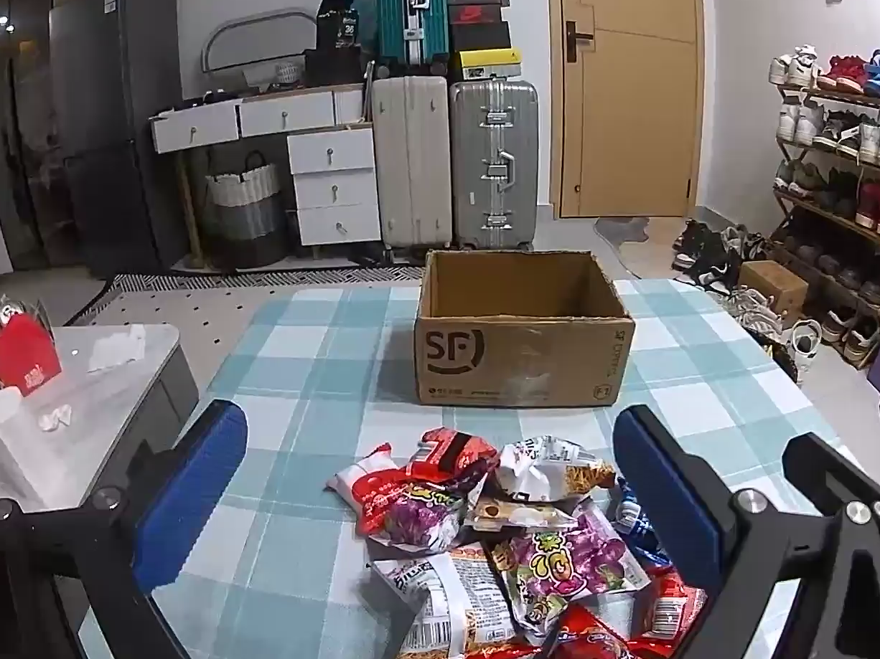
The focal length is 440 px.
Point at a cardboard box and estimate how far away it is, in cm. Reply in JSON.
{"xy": [507, 328], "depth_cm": 46.7}
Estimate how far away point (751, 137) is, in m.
2.226
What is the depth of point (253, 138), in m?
2.130
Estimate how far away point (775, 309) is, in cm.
144.3
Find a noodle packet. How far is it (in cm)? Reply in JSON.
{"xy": [464, 629], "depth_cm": 21.4}
